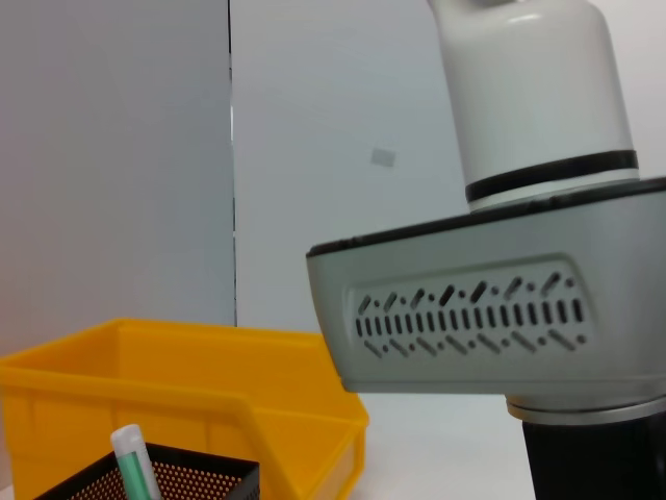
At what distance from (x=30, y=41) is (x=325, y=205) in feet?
1.38

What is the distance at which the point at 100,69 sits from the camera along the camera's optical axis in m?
0.59

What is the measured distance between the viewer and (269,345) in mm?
485

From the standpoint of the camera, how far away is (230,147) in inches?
33.56

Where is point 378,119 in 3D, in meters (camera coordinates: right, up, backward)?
(0.068, 0.174, -0.821)

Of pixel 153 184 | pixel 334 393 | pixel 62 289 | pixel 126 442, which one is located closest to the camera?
pixel 126 442

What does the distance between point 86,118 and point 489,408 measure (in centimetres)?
48.7

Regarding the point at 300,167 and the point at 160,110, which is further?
the point at 300,167

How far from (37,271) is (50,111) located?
0.13 m

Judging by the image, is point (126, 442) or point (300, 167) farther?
point (300, 167)

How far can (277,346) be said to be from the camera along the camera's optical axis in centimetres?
48.3

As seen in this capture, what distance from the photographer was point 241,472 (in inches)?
11.63

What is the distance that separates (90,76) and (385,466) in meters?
0.43

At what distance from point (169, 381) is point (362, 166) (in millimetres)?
424

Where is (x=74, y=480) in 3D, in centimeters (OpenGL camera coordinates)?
(-11.0, -9.9, -27.9)

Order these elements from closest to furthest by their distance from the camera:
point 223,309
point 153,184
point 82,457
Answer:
point 82,457 < point 153,184 < point 223,309

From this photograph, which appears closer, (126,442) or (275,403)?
(126,442)

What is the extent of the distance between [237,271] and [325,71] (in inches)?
11.49

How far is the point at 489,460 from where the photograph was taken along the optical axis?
0.55 m

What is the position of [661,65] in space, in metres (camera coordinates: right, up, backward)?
(0.390, 0.219, -0.745)

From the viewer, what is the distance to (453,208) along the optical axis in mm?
816

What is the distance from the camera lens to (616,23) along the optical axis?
750 mm

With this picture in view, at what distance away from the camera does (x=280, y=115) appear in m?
0.84
